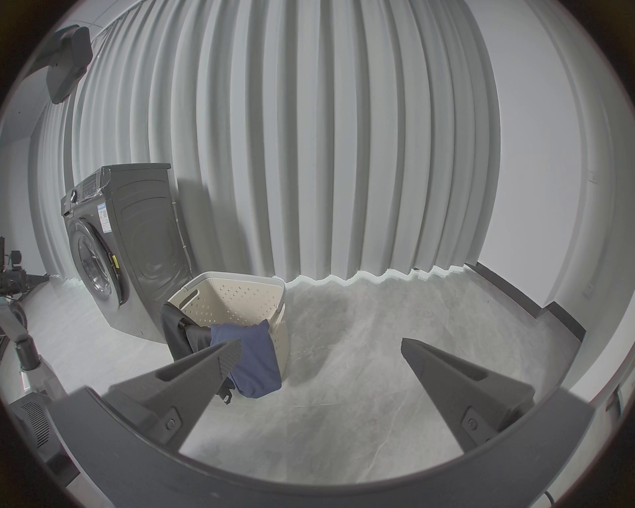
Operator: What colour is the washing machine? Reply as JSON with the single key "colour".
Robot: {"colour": "grey"}
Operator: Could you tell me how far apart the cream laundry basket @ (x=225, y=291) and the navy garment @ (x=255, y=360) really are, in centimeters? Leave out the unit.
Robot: 37.6
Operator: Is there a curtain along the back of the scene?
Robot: Yes, there is.
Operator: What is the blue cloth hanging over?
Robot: The blue cloth is hanging over the edge of the laundry basket.
